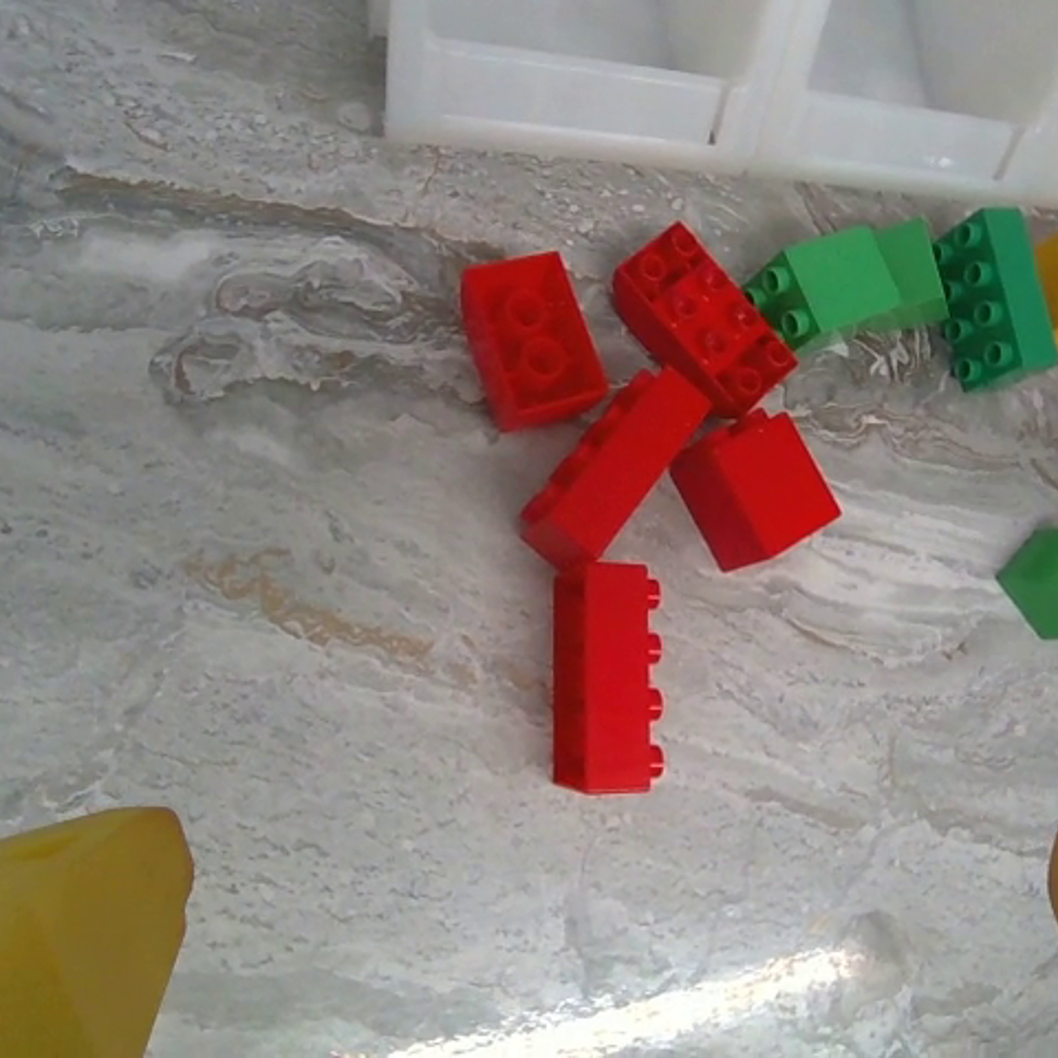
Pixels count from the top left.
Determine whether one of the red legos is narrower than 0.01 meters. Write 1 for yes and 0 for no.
0
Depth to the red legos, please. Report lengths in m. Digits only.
0.253
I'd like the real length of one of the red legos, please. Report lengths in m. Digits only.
0.069
